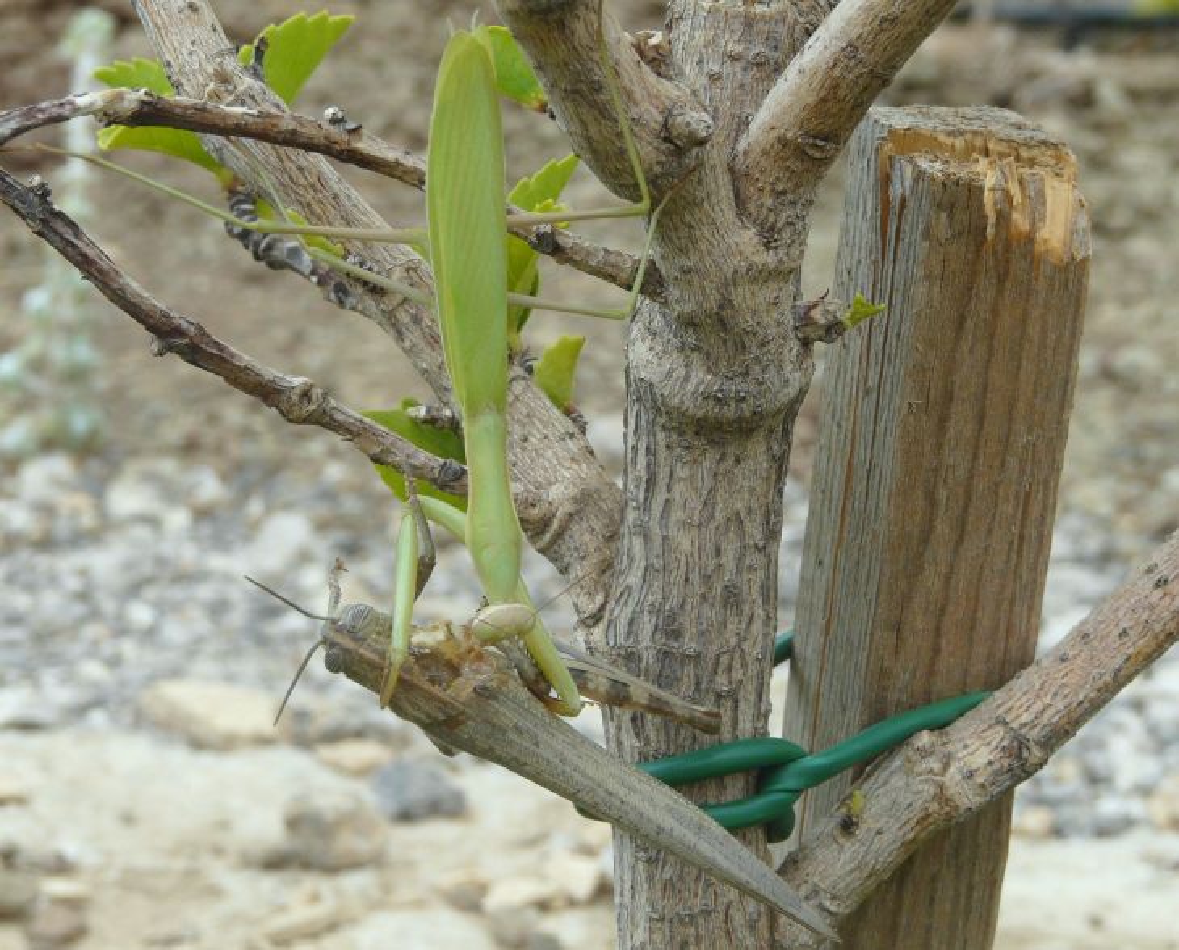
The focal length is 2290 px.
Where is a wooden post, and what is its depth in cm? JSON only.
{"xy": [940, 464], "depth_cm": 27.0}
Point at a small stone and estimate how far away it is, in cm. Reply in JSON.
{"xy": [212, 713], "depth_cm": 52.5}
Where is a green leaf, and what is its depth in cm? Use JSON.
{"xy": [519, 249], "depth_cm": 26.6}
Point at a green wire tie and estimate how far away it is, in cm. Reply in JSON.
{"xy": [795, 760], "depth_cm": 26.8}
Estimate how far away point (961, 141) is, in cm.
26.4
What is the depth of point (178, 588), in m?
0.603
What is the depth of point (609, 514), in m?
0.266
